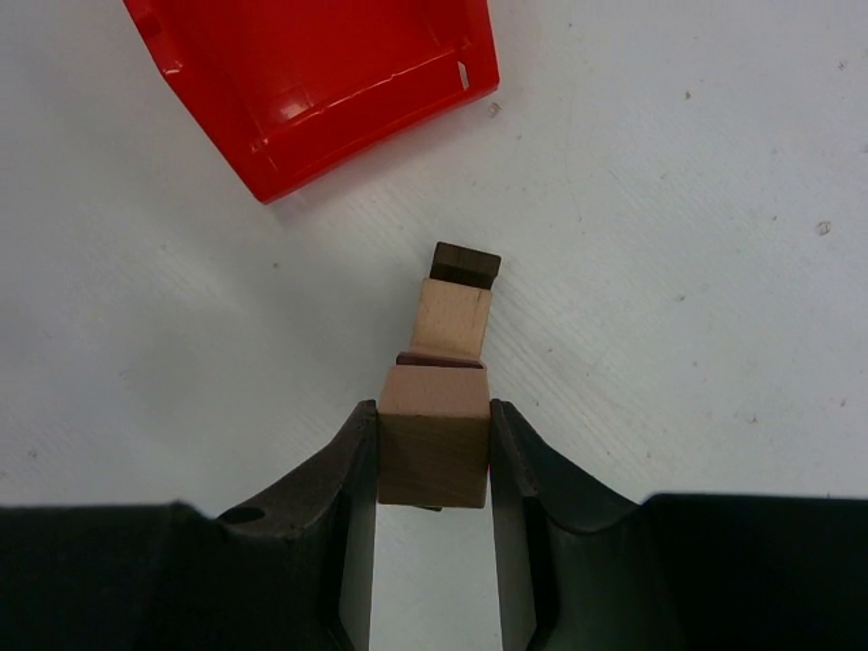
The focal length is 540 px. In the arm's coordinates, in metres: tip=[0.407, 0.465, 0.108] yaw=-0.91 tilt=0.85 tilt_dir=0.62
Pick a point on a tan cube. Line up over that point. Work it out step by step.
Tan cube: at (431, 410)
Going straight down, the gripper lands at: (439, 398)
Error right in the picture ≈ -0.003 m
Error up in the picture ≈ 0.000 m
Picture right, in the arm's axes = (cos(yaw), sin(yaw)) = (cos(-0.91), sin(-0.91)) = (0.614, -0.790)
Picture up, in the arm's axes = (-sin(yaw), cos(yaw)) = (0.790, 0.614)
Move = error right * picture right + error up * picture up = -0.003 * (0.614, -0.790) + 0.000 * (0.790, 0.614) = (-0.002, 0.002) m
Target = tip + move = (0.407, 0.465) + (-0.002, 0.002) = (0.405, 0.467) m
Distance to move = sqrt((-0.002)^2 + 0.002^2) = 0.003 m
Lined up before the move (within 0.02 m)? 0.003 < 0.02, so yes
